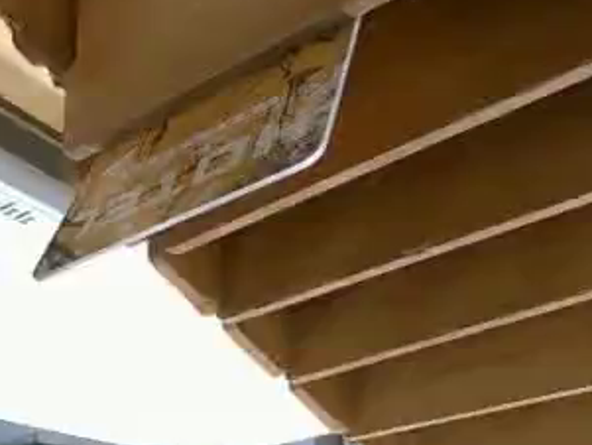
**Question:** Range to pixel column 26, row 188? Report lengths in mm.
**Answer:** 267 mm

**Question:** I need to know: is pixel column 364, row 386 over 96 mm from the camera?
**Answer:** yes

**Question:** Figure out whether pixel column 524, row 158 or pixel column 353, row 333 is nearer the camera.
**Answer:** pixel column 524, row 158

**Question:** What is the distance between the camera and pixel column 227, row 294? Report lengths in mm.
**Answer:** 190 mm

